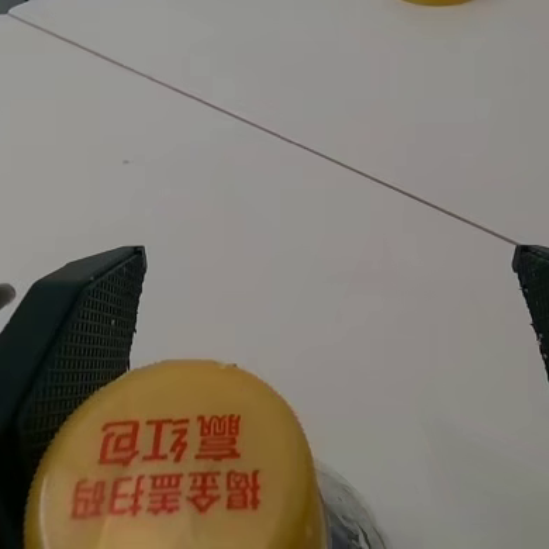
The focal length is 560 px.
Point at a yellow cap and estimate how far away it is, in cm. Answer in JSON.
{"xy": [173, 465], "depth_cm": 6.0}
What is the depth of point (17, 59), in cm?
48.3
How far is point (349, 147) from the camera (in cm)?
35.7
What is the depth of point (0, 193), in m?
0.344
